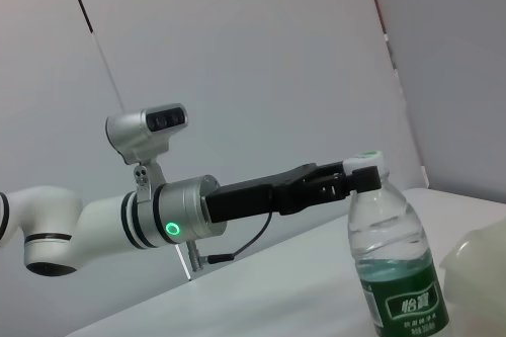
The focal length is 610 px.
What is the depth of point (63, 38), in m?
0.82
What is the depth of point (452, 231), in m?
0.76
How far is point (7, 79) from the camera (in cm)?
82.1
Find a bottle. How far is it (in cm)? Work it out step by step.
Location: (389, 242)
Endpoints: (358, 272), (430, 250)
Size in pixels = √((430 - 358)² + (272 - 250)²) = 75 px
Actual size ≈ 5.7 cm
Distance = focal length × actual size / size in pixels = 610 × 5.7 / 75 = 46.4 cm
